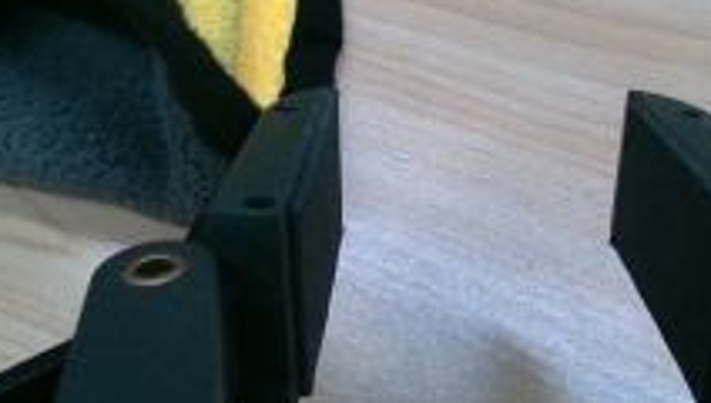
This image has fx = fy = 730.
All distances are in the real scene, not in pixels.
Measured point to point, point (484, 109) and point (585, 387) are 0.058 m apart.
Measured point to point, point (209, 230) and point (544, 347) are 0.073 m apart.
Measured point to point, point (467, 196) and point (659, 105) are 0.052 m apart.
